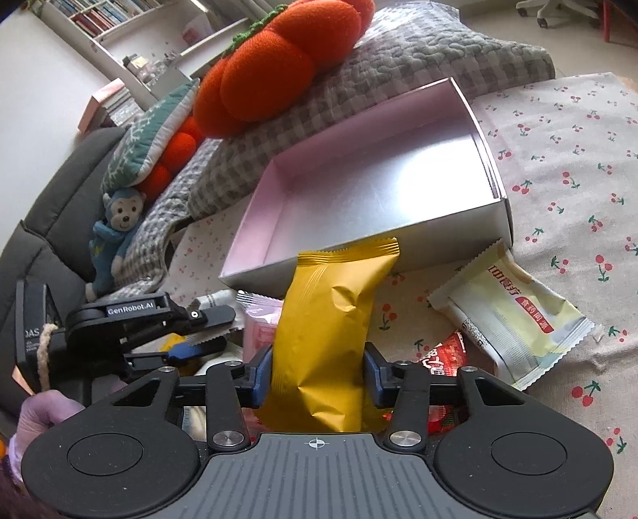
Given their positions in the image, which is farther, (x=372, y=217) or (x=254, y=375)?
(x=372, y=217)

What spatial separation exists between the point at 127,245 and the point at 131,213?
8.1 centimetres

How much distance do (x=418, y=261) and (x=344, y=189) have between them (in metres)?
0.15

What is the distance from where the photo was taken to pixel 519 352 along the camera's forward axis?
4.88 inches

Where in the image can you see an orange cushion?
(284,57)

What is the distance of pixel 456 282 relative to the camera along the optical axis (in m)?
0.17

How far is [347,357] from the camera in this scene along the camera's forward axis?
0.12 metres

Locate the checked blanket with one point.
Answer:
[317, 102]

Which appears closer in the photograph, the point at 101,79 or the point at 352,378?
the point at 352,378

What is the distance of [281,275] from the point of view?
0.25 meters

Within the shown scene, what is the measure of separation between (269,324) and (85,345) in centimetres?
13.8

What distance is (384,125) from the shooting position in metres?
0.32

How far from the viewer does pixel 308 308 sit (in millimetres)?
131

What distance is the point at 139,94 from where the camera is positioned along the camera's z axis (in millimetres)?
1235

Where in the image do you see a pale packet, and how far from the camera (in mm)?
(515, 308), 140 mm

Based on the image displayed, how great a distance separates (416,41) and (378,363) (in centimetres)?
40.1

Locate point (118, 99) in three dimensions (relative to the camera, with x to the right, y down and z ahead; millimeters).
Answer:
(-896, -735, 1000)

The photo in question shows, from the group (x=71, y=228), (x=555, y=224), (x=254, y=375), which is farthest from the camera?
(x=71, y=228)

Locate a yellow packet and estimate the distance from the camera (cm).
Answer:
(329, 342), 11.7 cm

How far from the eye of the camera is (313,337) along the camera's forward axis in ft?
0.40

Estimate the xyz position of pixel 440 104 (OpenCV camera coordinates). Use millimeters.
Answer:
(130, -169, 278)

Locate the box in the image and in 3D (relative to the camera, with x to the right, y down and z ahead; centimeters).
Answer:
[378, 191], at (5.8, -6.7, 29.0)
